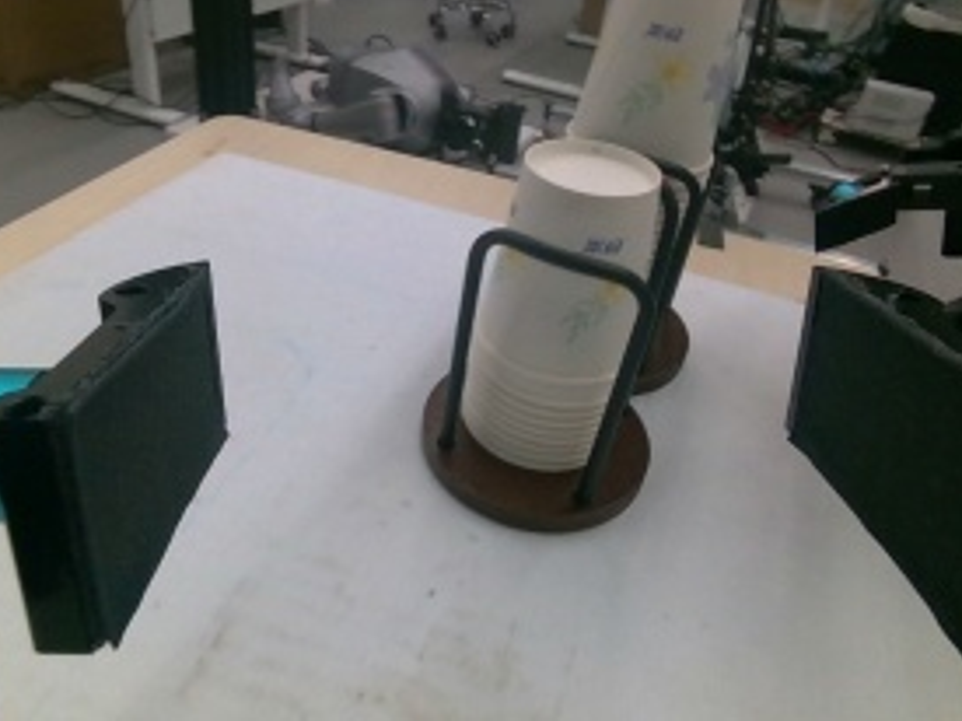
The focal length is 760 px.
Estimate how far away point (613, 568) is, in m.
0.311
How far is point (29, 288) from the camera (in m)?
0.434
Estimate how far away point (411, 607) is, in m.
0.288
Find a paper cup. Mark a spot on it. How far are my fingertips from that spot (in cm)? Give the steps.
Where the fingertips would meet: pixel (502, 351), depth ≈ 11.4 cm
Paper cup: pixel (662, 78), depth ≈ 32.6 cm
Forward = object depth − fingertip depth = 32.6 − 11.4 = 21.2 cm
Right of the fingertips ≈ 8.7 cm
Down from the fingertips ≈ -10.3 cm
Total distance = √(forward² + right² + down²) = √(21.2² + 8.7² + (-10.3)²) = 25.1 cm
